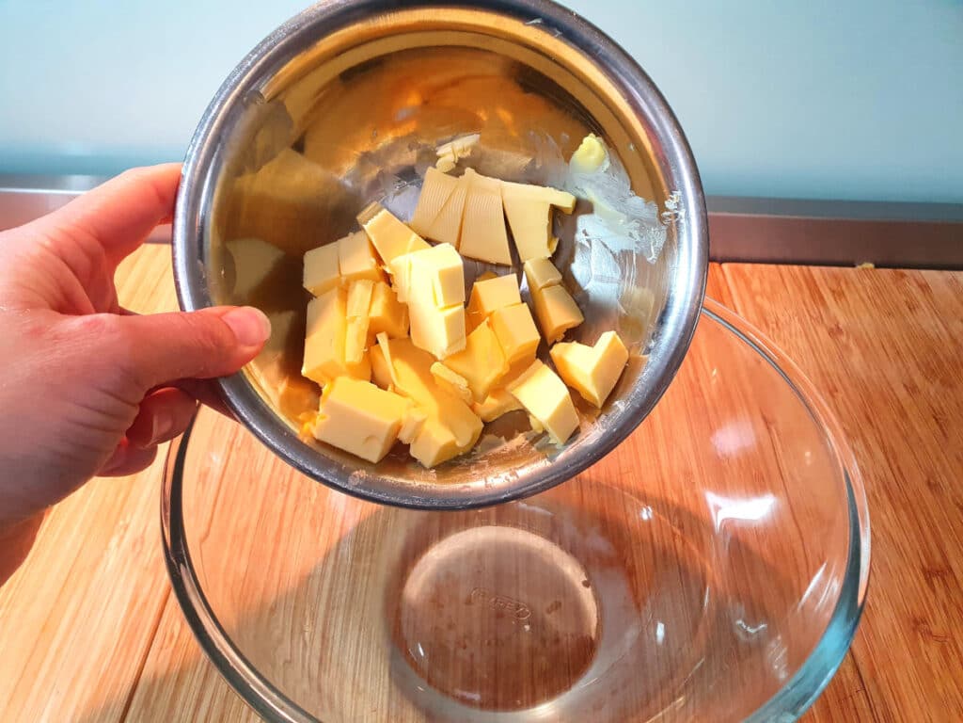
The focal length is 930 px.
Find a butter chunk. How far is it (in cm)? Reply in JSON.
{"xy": [434, 404], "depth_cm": 28.6}
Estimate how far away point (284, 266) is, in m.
0.292
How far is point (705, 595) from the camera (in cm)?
32.6
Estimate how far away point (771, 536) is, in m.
0.318
